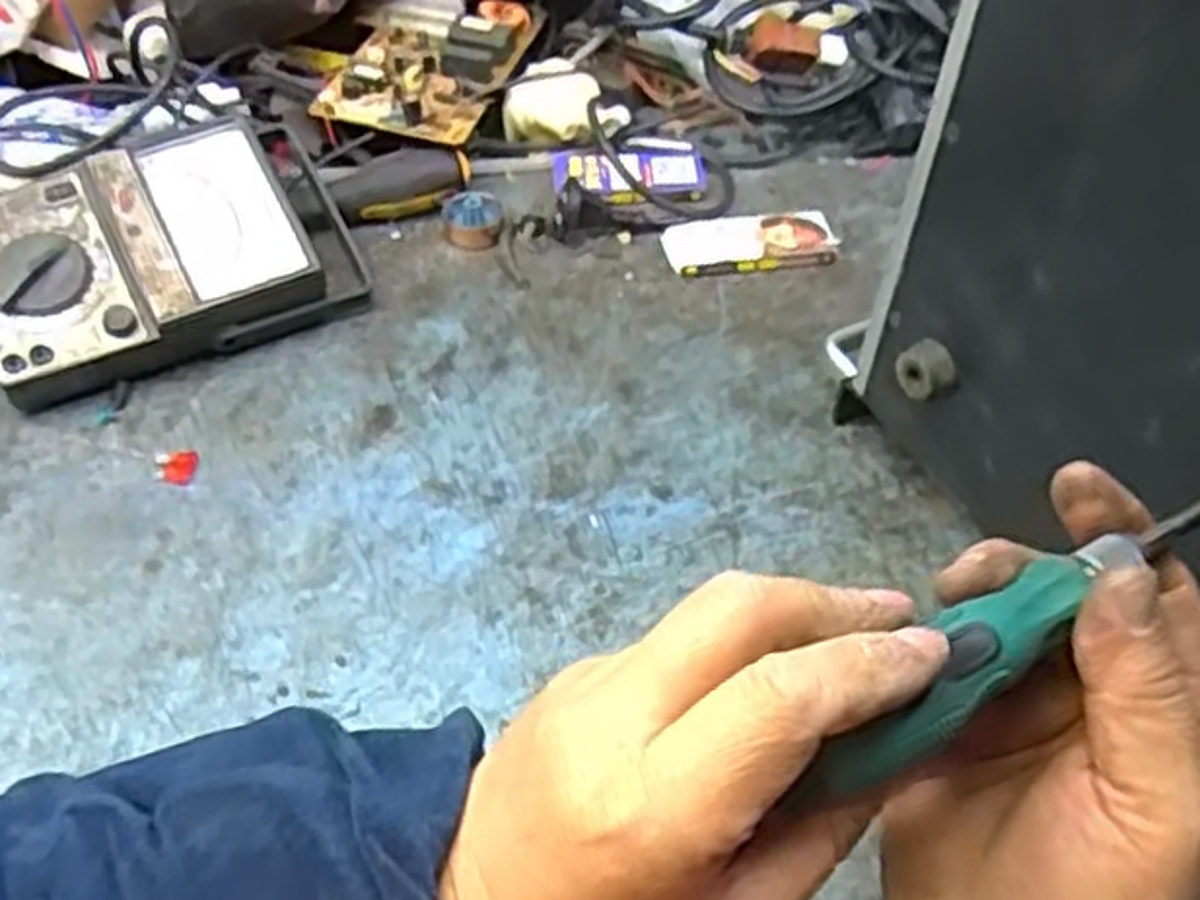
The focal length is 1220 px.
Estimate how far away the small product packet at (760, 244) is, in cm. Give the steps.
Opposite edges: (662, 249), (838, 239)
True size ≈ 9.9 cm
Size in pixels = √((838 - 662)² + (249 - 239)²) = 176 px
Distance from the camera = focal length · true size / size in pixels = 1220 · 9.9 / 176 = 68.6 cm
